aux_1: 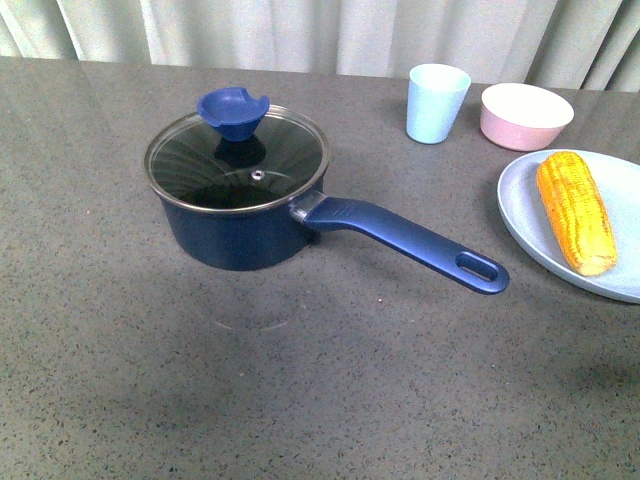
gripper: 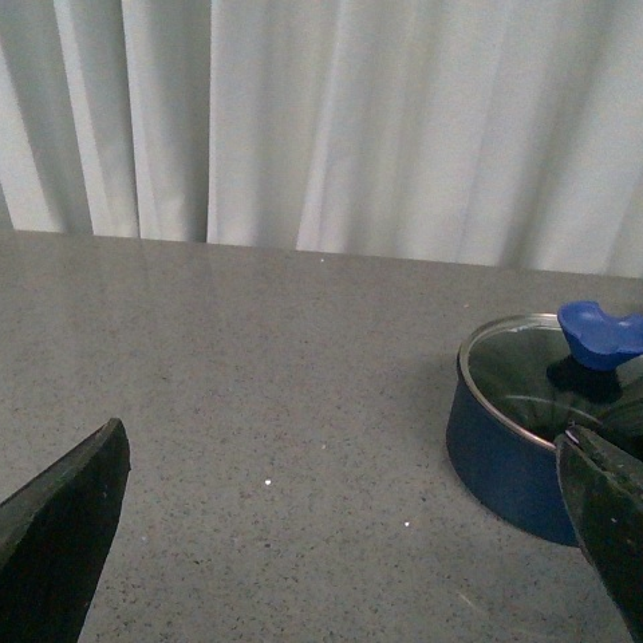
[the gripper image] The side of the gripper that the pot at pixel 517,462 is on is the right.
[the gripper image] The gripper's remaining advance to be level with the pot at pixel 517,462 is 17.3 centimetres.
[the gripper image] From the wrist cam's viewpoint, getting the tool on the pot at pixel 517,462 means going down.
